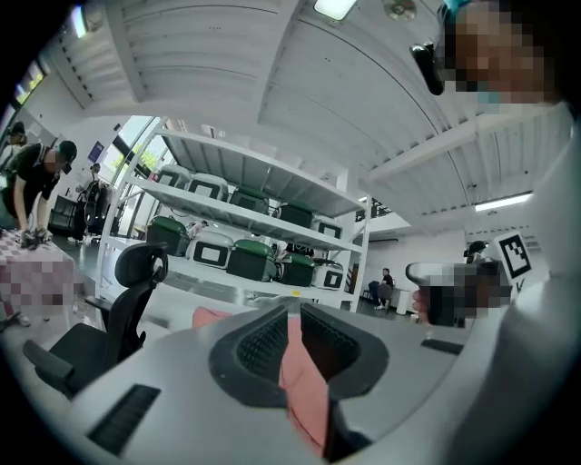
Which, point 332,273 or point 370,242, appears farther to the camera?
point 370,242

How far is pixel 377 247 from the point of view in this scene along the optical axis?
14.369 feet

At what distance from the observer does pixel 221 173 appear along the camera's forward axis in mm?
1200

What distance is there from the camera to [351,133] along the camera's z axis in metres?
1.443

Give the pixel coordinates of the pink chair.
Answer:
(305,385)

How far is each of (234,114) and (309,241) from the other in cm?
180.1

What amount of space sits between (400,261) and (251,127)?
16.042 feet

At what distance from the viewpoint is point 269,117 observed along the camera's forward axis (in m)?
1.473

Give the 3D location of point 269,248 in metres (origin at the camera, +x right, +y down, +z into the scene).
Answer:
(-0.158, 0.099, 0.930)

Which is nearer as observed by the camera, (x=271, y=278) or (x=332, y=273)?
(x=271, y=278)

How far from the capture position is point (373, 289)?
3886 mm

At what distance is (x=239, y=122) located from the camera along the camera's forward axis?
1386 millimetres

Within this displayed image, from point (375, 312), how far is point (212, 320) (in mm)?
3843

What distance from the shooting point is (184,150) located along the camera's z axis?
2.849 ft

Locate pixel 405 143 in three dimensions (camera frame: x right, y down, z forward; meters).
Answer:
(1.423, -1.148, 1.240)

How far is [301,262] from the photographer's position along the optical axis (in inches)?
40.42

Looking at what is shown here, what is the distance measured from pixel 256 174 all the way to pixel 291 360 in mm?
1354
